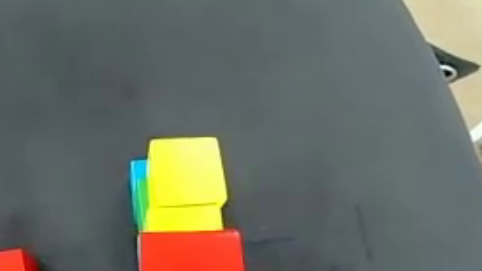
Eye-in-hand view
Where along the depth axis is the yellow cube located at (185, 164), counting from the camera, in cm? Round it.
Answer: About 16 cm
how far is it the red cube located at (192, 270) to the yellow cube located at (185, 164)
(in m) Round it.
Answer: About 0.05 m
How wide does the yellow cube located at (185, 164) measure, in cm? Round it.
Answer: About 3 cm
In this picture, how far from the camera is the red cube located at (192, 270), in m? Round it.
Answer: About 0.11 m
